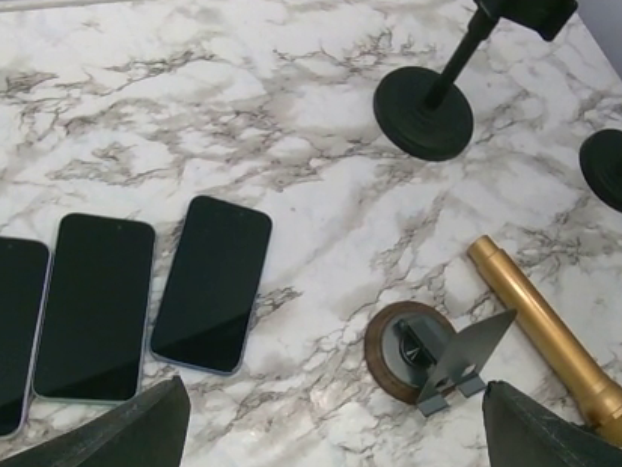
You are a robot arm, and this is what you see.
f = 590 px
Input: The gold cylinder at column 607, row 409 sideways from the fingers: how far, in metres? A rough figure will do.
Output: Right: 0.23 m
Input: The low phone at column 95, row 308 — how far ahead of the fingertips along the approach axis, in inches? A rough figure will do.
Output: ~8 in
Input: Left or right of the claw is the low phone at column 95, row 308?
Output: Left
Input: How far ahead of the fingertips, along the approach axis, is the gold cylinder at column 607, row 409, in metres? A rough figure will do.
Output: ~0.20 m
